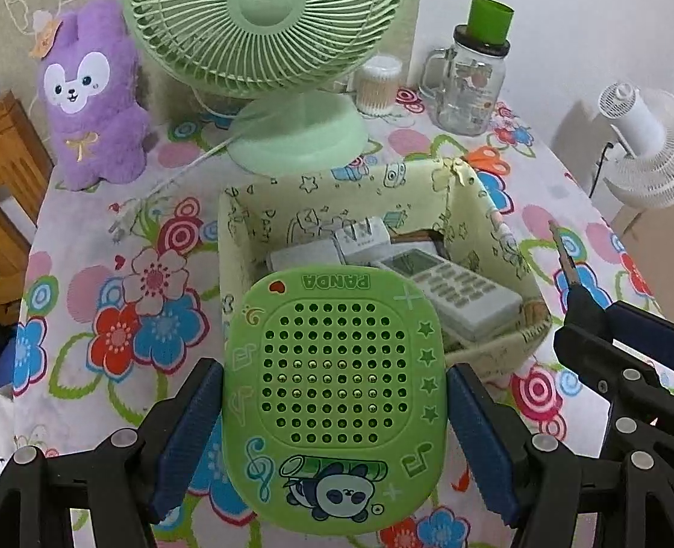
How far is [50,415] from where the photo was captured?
0.239 metres

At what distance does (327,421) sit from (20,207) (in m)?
0.627

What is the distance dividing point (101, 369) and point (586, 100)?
100.9cm

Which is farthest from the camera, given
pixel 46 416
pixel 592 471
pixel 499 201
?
pixel 499 201

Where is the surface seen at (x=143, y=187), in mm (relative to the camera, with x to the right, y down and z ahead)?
(-229, -101, 386)

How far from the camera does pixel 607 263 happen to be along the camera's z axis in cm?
35.7

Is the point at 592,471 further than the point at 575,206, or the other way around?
the point at 575,206

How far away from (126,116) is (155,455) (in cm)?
39.9

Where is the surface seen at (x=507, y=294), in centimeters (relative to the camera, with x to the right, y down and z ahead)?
(10.7, 1.3, 21.4)

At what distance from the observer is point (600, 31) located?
489mm

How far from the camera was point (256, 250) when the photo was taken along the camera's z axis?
0.302m

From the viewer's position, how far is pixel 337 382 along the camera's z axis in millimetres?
113

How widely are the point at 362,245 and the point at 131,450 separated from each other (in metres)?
0.236

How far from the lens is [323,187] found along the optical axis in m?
0.266

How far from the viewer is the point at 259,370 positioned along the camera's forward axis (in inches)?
4.52

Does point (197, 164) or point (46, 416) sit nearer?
point (46, 416)

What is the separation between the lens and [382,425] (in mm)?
108

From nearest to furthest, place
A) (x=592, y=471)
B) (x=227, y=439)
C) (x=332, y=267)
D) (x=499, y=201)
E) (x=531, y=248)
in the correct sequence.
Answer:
(x=592, y=471)
(x=227, y=439)
(x=332, y=267)
(x=531, y=248)
(x=499, y=201)

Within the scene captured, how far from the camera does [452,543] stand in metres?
0.212

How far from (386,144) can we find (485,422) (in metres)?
0.404

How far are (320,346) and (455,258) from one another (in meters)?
0.225

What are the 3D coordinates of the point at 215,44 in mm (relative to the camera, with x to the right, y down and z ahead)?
(-88, -166, 221)

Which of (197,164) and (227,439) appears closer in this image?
(227,439)
